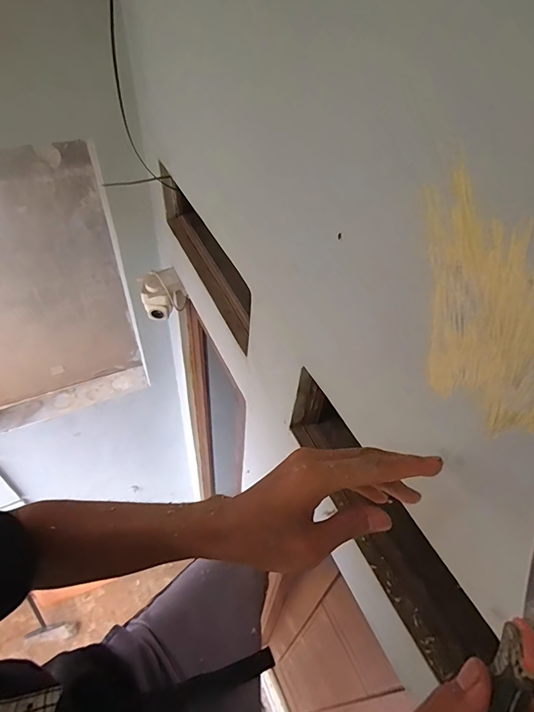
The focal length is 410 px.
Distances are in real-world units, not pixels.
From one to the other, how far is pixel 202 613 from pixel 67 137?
104.0cm

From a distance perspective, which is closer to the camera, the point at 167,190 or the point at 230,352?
the point at 167,190

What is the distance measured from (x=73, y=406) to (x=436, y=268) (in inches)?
60.24

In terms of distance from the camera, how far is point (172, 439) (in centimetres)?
171.7

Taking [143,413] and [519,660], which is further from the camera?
[143,413]

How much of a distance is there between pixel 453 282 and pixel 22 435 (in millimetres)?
1602

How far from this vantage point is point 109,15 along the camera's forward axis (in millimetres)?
765

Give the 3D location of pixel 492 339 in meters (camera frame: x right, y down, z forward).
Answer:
(0.138, -0.010, 0.253)

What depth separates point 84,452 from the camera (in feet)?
5.33

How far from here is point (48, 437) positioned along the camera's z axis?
5.021 ft

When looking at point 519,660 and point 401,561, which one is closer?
point 519,660

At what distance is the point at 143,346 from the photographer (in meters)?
1.50

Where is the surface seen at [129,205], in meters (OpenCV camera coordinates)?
(-0.382, -0.418, 1.148)

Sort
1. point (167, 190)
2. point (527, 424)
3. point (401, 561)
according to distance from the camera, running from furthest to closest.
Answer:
point (167, 190), point (401, 561), point (527, 424)

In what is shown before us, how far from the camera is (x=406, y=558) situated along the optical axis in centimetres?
50.3

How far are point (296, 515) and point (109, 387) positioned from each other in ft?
4.82

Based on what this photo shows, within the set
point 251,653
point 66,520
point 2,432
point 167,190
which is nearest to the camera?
point 66,520

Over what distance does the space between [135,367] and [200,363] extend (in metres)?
0.44

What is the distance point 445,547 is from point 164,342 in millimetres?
1310

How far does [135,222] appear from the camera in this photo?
121.3 cm

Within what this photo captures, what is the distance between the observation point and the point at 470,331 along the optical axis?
0.868 feet

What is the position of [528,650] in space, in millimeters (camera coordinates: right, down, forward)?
(116, 131, 184)

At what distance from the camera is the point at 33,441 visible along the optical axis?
150.8 cm
